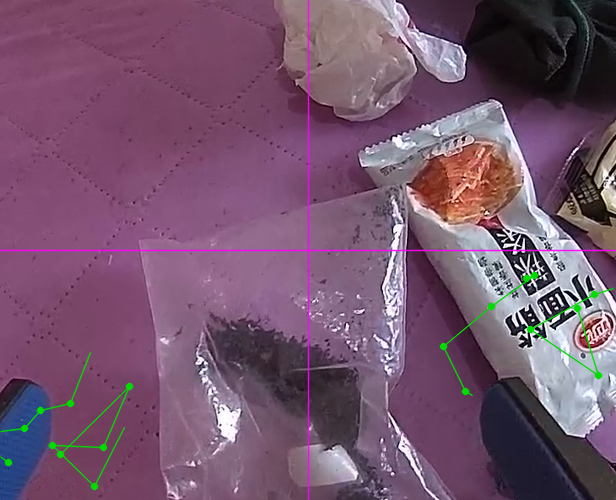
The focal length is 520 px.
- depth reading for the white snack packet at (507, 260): 7.2 inches
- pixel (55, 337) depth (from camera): 7.2 inches
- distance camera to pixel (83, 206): 8.1 inches
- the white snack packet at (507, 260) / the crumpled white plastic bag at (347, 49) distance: 4.0 inches
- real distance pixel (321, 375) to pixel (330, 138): 4.1 inches
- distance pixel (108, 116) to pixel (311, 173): 3.9 inches
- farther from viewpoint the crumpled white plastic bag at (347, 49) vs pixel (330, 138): pixel (330, 138)
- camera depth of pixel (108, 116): 8.8 inches
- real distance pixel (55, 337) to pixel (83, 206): 2.3 inches
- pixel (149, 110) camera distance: 8.9 inches
